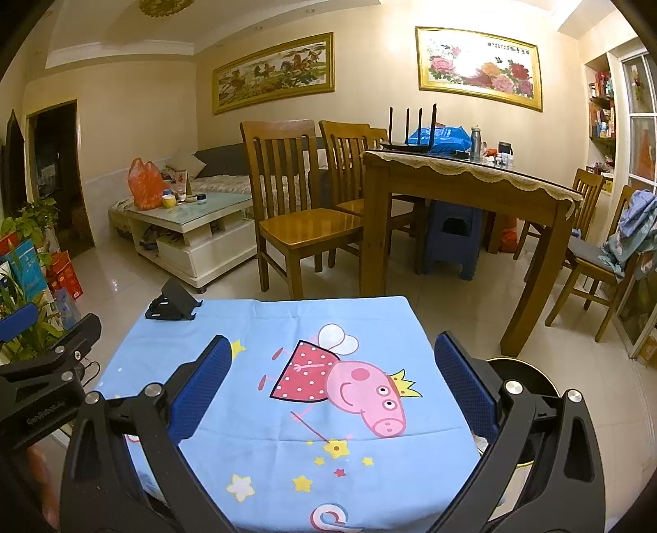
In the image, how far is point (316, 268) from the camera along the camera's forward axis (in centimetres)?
162.8

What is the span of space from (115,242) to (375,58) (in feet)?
11.885

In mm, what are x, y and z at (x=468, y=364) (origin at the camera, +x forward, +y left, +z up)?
(81, -52, -39)

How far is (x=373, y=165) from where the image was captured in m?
0.869

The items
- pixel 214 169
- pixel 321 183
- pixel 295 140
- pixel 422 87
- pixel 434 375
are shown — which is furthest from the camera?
pixel 214 169

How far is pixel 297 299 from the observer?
1029 mm

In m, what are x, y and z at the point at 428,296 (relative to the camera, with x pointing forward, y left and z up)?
(1.381, -0.563, -0.190)

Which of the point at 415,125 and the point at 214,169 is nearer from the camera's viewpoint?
the point at 415,125

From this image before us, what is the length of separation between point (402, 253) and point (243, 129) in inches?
54.88

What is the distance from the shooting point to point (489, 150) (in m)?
1.507

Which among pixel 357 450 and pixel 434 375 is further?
pixel 434 375

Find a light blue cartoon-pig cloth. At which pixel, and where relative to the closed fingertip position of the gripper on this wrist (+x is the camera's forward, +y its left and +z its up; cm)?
(288,328), offset (35.2, 8.7, -9.2)

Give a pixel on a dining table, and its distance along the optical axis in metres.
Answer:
[464,185], 0.748 metres

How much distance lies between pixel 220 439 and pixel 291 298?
781 millimetres

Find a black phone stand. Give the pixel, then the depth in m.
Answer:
[173,306], 0.514 m

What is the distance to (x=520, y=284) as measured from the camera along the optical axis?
4.724 feet

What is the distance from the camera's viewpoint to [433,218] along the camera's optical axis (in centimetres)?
144.9

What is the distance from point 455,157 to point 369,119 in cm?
169.7

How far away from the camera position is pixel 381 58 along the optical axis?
1821 mm

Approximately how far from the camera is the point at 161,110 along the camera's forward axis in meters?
2.503
